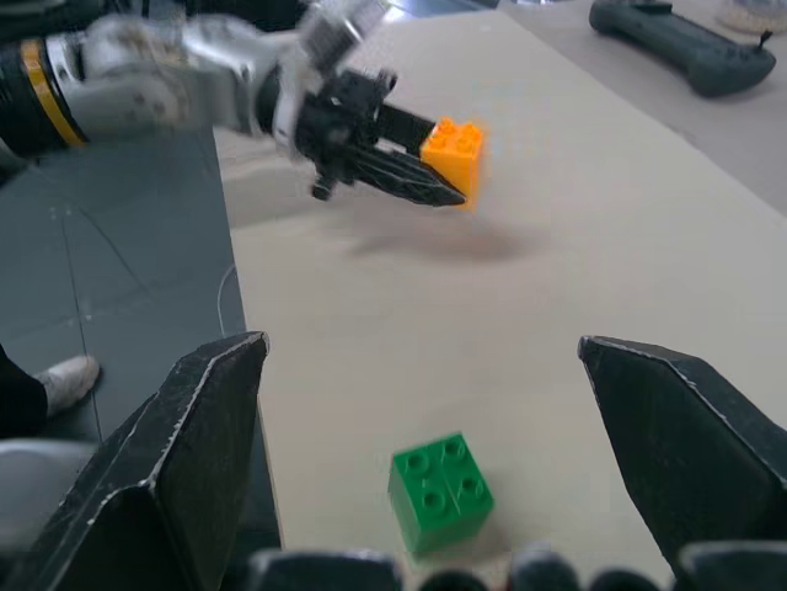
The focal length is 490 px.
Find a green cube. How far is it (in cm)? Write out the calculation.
Location: (440, 498)
Edge pixels: (422, 445), (456, 540)
Size in pixels = √((456 - 422)² + (540 - 445)²) = 101 px
Real size ≈ 3.9 cm
Distance from the camera = focal length · real size / size in pixels = 490 · 3.9 / 101 = 18.9 cm
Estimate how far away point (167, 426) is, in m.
0.06
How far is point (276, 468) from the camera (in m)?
0.22
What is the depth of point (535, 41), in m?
0.57
